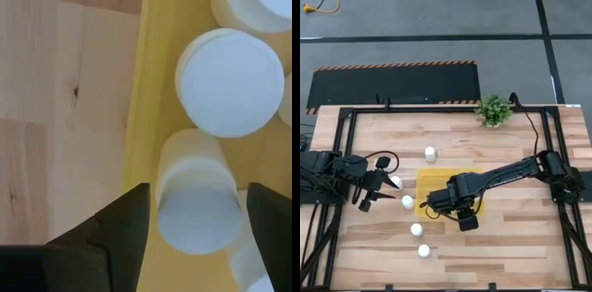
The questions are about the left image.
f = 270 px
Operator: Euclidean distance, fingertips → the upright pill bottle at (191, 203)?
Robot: ~0.006 m
